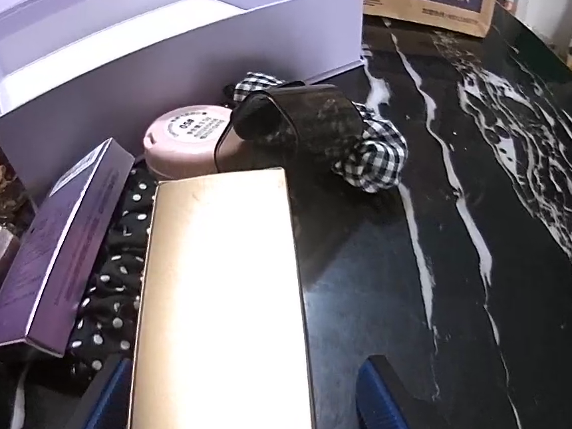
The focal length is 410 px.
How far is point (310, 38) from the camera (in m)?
0.21
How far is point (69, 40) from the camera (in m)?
0.32
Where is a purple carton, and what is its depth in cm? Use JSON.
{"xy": [35, 306], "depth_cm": 11.3}
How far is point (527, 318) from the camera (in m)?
0.13
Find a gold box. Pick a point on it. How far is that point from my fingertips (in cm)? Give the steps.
Where the fingertips would meet: pixel (250, 364), depth ≈ 12.9 cm
Gold box: pixel (220, 402), depth ≈ 9.0 cm
Forward = object depth − fingertip depth = 9.0 − 12.9 = -3.9 cm
Right of the fingertips ≈ -0.7 cm
Down from the fingertips ≈ -0.2 cm
Distance = √(forward² + right² + down²) = √((-3.9)² + (-0.7)² + (-0.2)²) = 4.0 cm
